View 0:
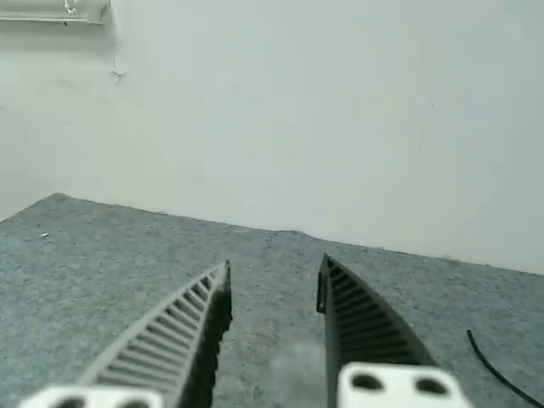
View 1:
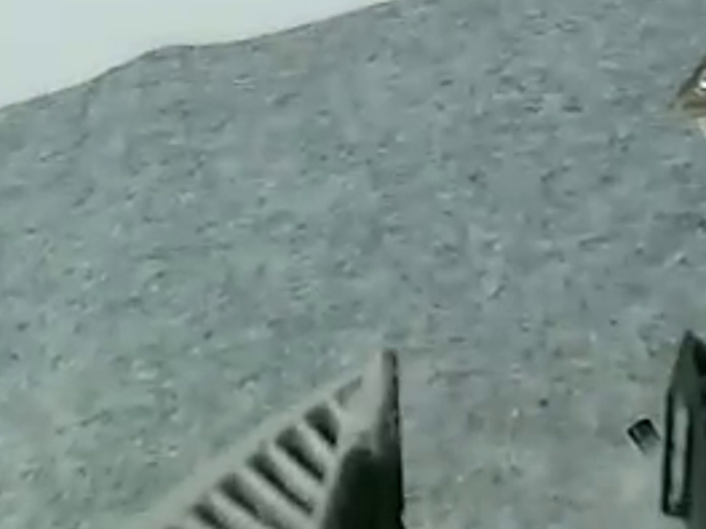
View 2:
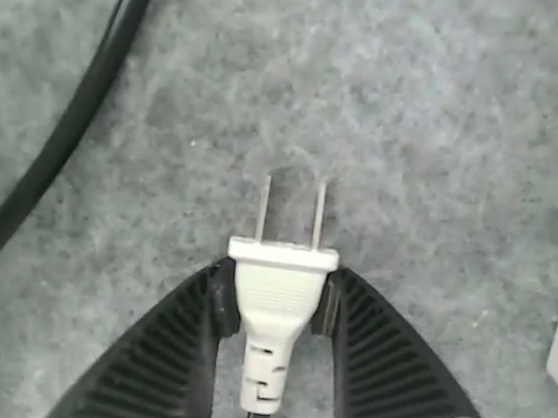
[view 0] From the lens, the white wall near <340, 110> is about 17.0 inches away.
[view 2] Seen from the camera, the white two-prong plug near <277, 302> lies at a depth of 4.4 inches.
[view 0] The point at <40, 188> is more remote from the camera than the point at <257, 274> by 6.4 inches.
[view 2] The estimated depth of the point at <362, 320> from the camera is 4.0 inches.
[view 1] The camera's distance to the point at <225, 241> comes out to 14.2 inches.
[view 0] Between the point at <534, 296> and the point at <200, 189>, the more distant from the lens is the point at <200, 189>.
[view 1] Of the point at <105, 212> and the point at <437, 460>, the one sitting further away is the point at <105, 212>.
